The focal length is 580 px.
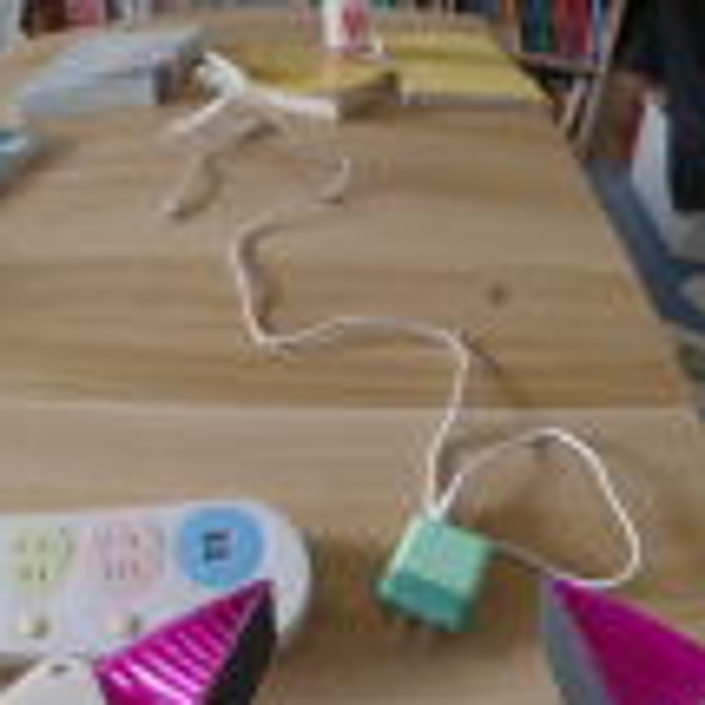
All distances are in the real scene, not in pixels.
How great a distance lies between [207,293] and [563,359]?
0.249 metres

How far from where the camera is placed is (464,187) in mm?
506

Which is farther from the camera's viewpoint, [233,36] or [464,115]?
[233,36]

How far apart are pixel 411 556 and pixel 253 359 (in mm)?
169

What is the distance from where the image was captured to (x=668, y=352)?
0.373 m

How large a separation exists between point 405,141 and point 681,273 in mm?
1454

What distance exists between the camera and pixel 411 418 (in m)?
0.332

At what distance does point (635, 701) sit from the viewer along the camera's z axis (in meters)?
0.082

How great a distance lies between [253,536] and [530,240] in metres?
0.332

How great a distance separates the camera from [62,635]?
203mm

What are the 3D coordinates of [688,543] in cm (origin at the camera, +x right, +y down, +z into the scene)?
(18.8, 10.8, 27.3)

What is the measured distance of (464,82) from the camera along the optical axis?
0.647 m

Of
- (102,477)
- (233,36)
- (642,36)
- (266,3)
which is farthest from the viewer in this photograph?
(642,36)

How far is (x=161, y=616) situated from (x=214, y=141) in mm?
476

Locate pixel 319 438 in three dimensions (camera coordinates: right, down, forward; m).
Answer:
(-0.019, 0.048, 0.322)

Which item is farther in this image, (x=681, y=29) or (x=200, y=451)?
(x=681, y=29)

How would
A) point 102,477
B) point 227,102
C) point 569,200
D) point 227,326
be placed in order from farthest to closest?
point 227,102
point 569,200
point 227,326
point 102,477

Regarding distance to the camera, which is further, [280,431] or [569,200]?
[569,200]

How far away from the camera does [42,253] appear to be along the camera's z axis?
1.421 feet

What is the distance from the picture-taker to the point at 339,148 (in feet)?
1.798

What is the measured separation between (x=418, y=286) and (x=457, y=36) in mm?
609

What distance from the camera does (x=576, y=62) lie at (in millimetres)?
1812

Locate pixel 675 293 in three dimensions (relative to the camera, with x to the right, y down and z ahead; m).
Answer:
(0.977, -0.188, 1.554)
